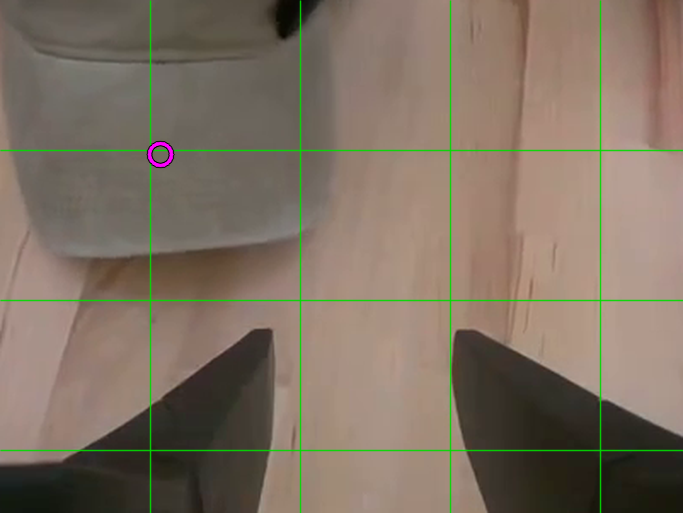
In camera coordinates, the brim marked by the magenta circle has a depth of 8 inches.
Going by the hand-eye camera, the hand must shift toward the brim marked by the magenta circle up.
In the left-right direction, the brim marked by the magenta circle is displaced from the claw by 3 inches to the left.
